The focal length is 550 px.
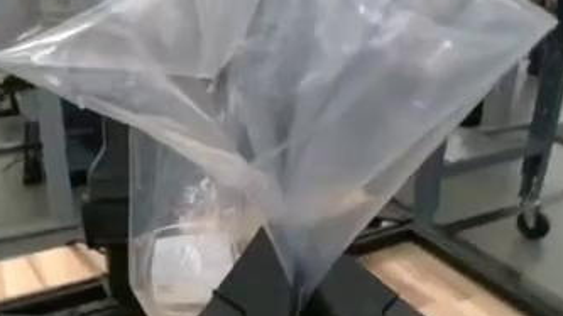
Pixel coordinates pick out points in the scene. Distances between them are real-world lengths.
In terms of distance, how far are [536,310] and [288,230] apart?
0.58 metres

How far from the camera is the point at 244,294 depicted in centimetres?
7.4

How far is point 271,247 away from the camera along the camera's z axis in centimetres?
9.1

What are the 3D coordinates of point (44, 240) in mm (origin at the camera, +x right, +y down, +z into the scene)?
(-862, 301, 1957)

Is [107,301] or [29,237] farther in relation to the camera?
[29,237]

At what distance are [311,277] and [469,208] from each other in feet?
7.85

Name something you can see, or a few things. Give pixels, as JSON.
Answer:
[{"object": "clear plastic bag", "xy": [264, 53]}]

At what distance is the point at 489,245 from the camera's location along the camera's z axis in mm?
2077

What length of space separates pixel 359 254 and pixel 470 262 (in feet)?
0.43

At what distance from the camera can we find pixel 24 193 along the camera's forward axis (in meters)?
2.28

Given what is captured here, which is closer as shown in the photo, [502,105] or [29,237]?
[29,237]

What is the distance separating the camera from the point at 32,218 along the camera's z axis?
209.2cm

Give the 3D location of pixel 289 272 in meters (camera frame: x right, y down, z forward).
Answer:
(0.001, 0.017, 0.083)

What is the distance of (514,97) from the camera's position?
3.28 m

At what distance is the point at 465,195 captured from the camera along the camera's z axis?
245.8 centimetres

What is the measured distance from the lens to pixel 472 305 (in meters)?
0.62

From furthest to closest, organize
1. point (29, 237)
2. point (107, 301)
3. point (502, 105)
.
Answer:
point (502, 105), point (29, 237), point (107, 301)

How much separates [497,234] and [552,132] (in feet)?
1.40
